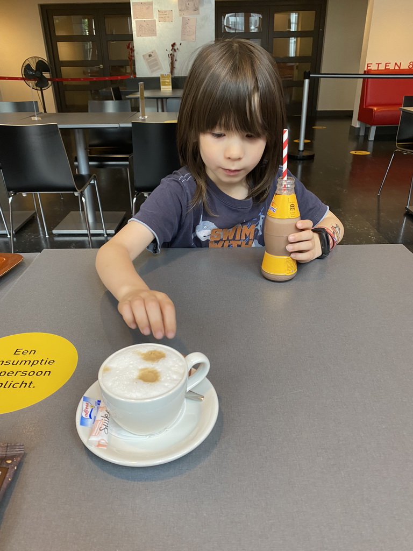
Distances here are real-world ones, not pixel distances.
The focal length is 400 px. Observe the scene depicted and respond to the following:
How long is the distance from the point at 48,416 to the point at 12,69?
9096 mm

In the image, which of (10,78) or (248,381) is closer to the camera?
(248,381)

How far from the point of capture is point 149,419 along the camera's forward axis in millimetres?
418

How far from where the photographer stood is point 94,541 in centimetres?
36

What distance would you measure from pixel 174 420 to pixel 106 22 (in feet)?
29.0

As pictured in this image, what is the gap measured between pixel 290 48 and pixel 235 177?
8.15 m

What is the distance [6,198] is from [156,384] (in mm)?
3601

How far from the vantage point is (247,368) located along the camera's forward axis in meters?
0.57

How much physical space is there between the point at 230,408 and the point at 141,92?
263cm

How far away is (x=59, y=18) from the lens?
24.6ft

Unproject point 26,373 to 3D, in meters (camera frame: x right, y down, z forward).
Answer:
(-0.26, 0.14, 0.57)

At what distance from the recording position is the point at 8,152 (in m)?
2.32

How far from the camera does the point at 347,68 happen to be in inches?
307

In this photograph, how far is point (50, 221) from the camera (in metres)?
3.21

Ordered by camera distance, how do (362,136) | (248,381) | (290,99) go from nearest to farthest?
(248,381) → (362,136) → (290,99)

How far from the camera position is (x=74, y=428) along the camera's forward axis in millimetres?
476

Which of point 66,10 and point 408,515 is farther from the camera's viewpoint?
point 66,10

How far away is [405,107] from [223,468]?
148 inches

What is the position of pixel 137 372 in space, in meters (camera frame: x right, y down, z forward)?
(-0.08, 0.11, 0.45)

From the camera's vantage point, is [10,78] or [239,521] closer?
[239,521]

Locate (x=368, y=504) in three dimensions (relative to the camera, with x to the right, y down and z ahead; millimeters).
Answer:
(158, 224, 387)

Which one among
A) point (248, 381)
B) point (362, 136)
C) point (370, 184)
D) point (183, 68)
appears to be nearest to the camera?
point (248, 381)

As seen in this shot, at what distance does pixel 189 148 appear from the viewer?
104 cm
